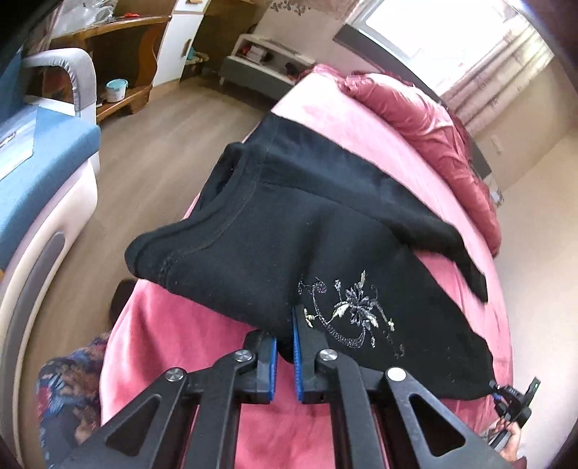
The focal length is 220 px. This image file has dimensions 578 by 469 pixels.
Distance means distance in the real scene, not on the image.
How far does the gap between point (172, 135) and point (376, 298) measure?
1.009m

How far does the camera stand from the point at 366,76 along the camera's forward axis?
0.737m

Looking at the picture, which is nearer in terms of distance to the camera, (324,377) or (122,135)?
(324,377)

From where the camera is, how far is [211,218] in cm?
17.0

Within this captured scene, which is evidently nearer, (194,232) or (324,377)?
(324,377)

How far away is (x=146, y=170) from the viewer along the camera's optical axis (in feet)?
2.181

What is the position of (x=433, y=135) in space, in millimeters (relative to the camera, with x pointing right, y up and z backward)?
(741, 577, -812)

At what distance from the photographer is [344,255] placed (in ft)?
0.709

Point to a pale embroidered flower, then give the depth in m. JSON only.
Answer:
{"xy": [356, 312], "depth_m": 0.197}

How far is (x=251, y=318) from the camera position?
126 millimetres

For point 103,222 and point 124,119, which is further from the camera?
point 124,119

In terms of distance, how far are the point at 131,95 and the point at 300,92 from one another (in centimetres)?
80.0

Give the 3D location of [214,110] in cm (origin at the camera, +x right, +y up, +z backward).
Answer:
(-39.7, 78.7, -101.6)

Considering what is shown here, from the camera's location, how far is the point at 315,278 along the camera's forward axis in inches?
7.41

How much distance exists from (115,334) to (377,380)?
0.167 m

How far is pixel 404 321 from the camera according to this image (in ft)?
0.759

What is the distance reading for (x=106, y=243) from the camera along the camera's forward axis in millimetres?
496

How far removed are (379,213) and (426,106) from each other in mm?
994
